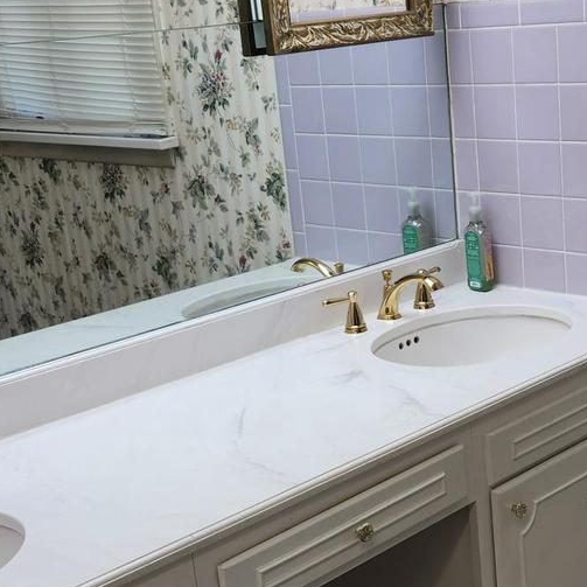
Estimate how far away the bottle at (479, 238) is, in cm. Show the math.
Edge pixels: (474, 195), (483, 292)
Real size ≈ 20.4 cm
Apparent size = √((483 − 474)² + (292 − 195)²) = 97 px
Focal length ≈ 1190 px
Depth = focal length × real size ÷ apparent size = 1190 × 20.4 ÷ 97 = 250.3 cm
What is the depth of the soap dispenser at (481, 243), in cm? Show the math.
Edge pixels: (472, 195), (482, 292)
Real size ≈ 20.4 cm
Apparent size = √((482 − 472)² + (292 − 195)²) = 98 px
Depth = focal length × real size ÷ apparent size = 1190 × 20.4 ÷ 98 = 247.7 cm
